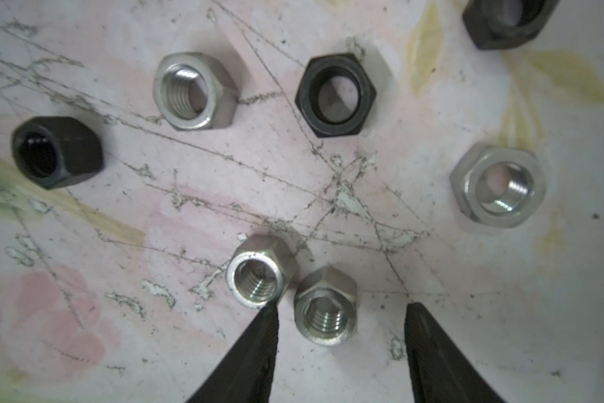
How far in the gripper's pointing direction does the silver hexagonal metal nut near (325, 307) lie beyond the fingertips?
Around 0.2 in to go.
